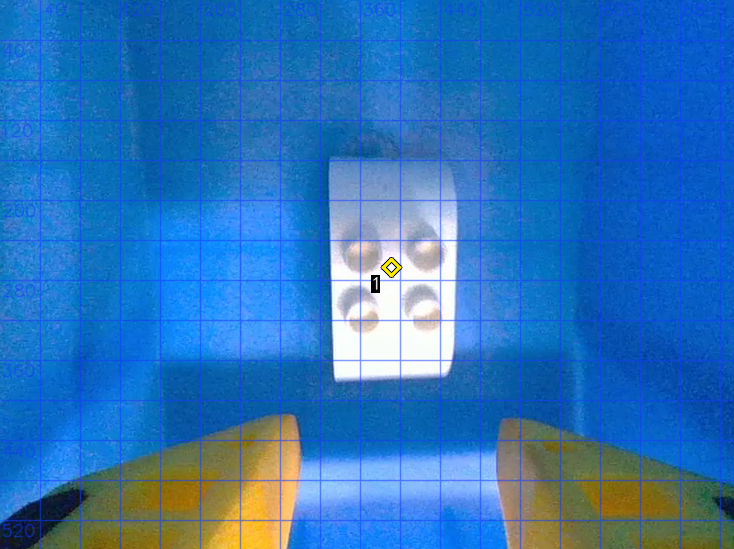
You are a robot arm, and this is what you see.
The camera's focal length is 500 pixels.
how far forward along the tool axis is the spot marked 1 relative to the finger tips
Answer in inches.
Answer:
1.6 in
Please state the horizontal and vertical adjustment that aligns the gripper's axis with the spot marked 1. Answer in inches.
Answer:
0.1 in left and 0.6 in up
